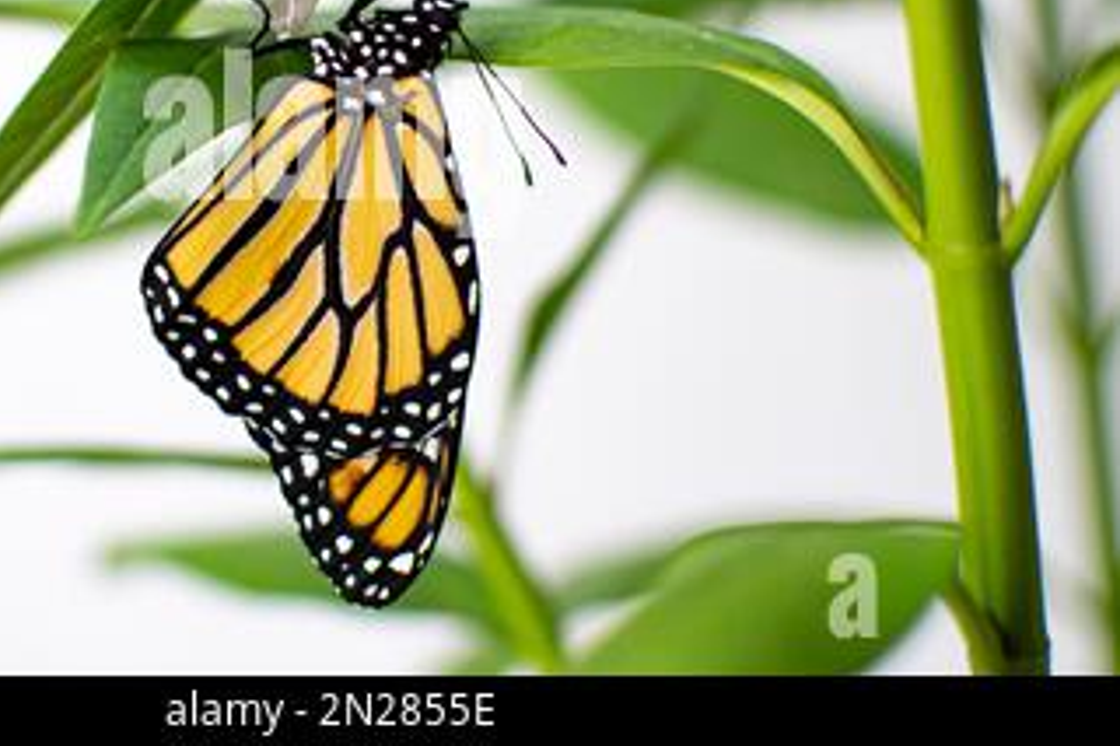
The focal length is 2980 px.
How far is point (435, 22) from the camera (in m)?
0.335
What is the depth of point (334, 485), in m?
0.377
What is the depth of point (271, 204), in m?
0.338
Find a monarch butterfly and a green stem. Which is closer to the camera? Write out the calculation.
Monarch butterfly: pixel (334, 250), depth: about 34.8 cm
Green stem: pixel (509, 576), depth: about 41.0 cm
Compare the depths: 34.8 < 41.0
Closer: monarch butterfly
